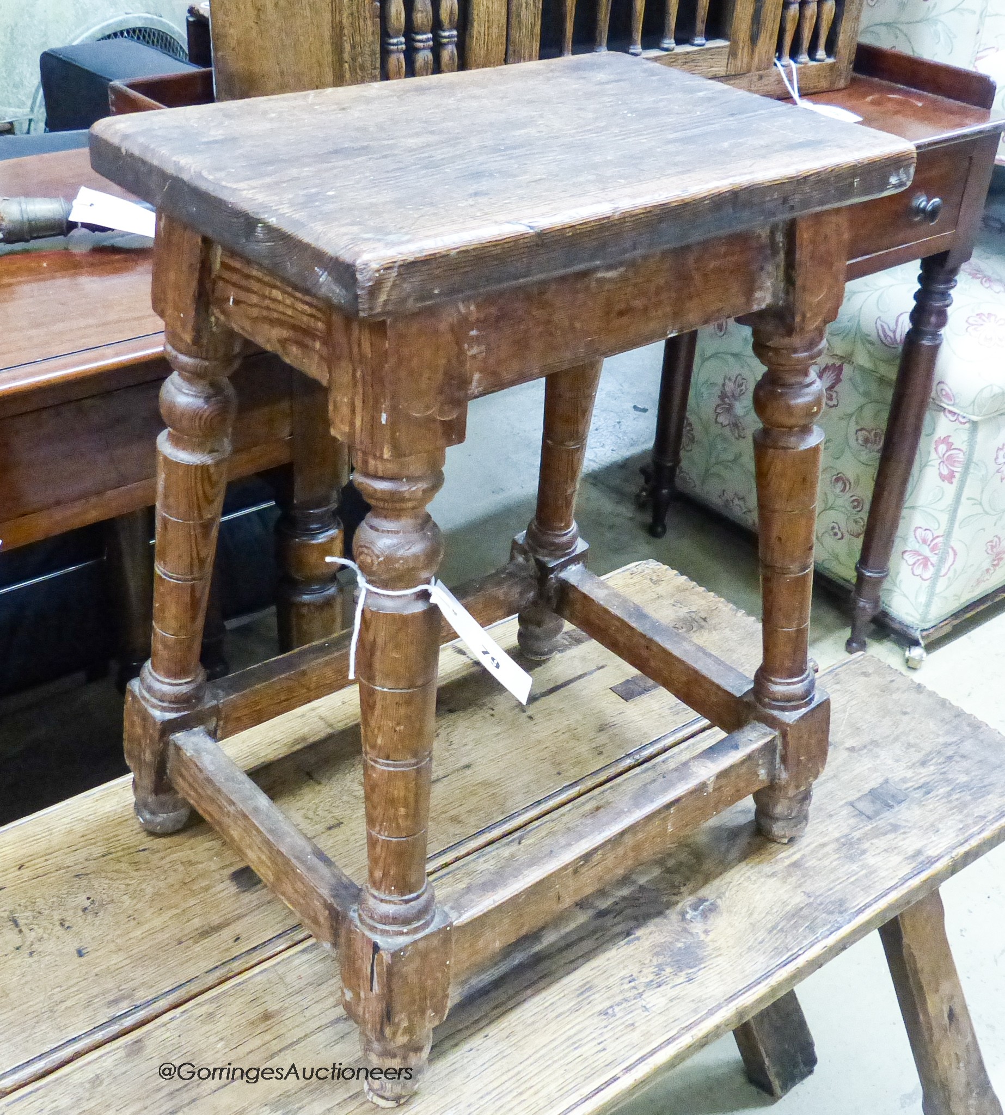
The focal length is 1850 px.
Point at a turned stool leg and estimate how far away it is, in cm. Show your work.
Pixel: (398, 777)
Edges: (390, 1103), (398, 460)
Span in pixels = sqrt((398 - 390)^2 + (1103 - 460)^2) = 643 px
Real span ≈ 33.3 cm
Distance = focal length * real span / span in pixels = 1850 * 33.3 / 643 = 95.8 cm
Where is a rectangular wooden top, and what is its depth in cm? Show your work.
Pixel: (486, 176)
Edges: (107, 176), (910, 154)
Span in pixels = sqrt((910 - 107)^2 + (176 - 154)^2) = 803 px
Real span ≈ 41.8 cm
Distance = focal length * real span / span in pixels = 1850 * 41.8 / 803 = 96.3 cm
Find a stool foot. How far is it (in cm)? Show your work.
Pixel: (394, 1068)
Edges: (371, 1102), (430, 1030)
Span in pixels = sqrt((430 - 371)^2 + (1102 - 1030)^2) = 93 px
Real span ≈ 5.1 cm
Distance = focal length * real span / span in pixels = 1850 * 5.1 / 93 = 101.5 cm
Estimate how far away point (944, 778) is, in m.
1.26
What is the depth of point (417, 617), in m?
0.93
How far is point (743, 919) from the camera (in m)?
1.13
